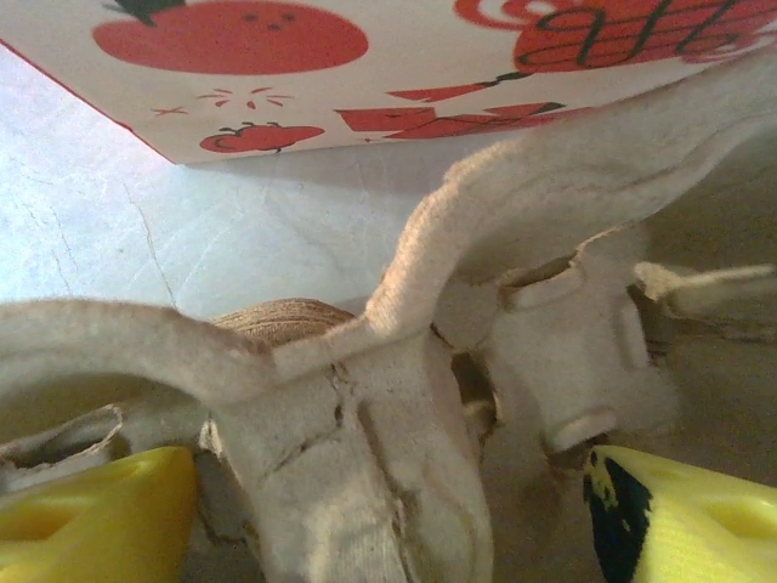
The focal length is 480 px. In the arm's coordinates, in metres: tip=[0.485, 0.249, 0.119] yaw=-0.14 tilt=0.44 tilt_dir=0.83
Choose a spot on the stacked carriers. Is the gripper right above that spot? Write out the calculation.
Stacked carriers: pixel (366, 402)
Where the gripper would land: (390, 473)
Error right in the image ≈ -0.010 m
Error up in the image ≈ 0.022 m
Image right, in the arm's axes = (cos(yaw), sin(yaw)) = (cos(-0.14), sin(-0.14)) = (0.990, -0.140)
Image up, in the arm's axes = (-sin(yaw), cos(yaw)) = (0.140, 0.990)
Move = error right × image right + error up × image up = -0.010 × (0.990, -0.140) + 0.022 × (0.140, 0.990) = (-0.007, 0.023) m
Goal = tip + move = (0.485, 0.249) + (-0.007, 0.023) = (0.478, 0.272) m
Length of the move = √((-0.007)² + 0.023²) = 0.024 m
Lined up (within 0.02 m)? 0.024 ≥ 0.02, so no
